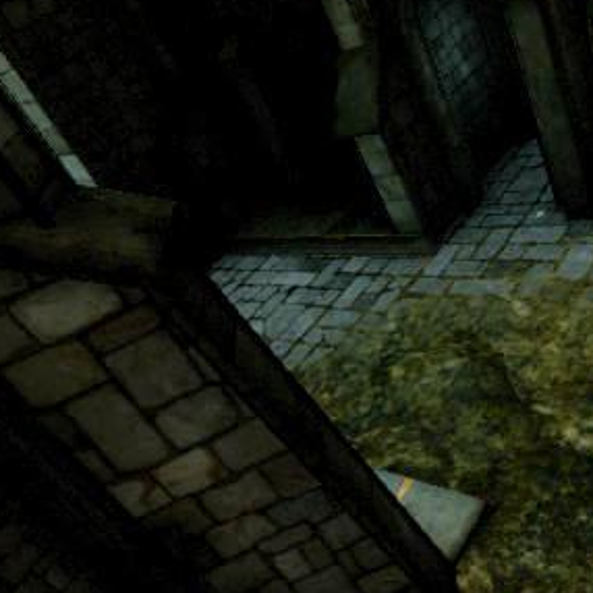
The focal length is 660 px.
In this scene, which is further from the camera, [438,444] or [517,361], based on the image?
[517,361]

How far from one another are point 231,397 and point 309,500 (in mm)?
1056

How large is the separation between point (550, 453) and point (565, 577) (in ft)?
4.86

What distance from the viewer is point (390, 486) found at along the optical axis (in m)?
7.30

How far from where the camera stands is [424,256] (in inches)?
453

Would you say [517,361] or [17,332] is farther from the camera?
[517,361]

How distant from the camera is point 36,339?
3.92 m

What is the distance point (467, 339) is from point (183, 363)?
591cm

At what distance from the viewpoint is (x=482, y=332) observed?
910cm

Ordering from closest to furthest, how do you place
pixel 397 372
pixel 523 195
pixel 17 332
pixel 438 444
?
1. pixel 17 332
2. pixel 438 444
3. pixel 397 372
4. pixel 523 195

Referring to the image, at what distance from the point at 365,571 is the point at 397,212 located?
25.3 ft

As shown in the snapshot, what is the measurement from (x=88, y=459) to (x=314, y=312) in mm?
7659

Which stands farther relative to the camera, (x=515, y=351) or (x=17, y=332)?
(x=515, y=351)

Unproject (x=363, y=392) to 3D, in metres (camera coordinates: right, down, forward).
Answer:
(0.99, 1.37, 9.32)

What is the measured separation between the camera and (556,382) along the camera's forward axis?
302 inches

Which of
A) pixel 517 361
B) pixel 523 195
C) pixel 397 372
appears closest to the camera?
pixel 517 361

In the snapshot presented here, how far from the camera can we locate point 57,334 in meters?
3.91

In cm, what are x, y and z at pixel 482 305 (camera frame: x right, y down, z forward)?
(279, 15, 958)

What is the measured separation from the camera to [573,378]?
24.9ft

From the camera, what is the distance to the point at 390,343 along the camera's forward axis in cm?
995

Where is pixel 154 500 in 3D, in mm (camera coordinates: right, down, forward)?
(-909, 1360, 4568)

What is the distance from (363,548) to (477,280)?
6096mm

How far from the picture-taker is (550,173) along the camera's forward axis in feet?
34.1
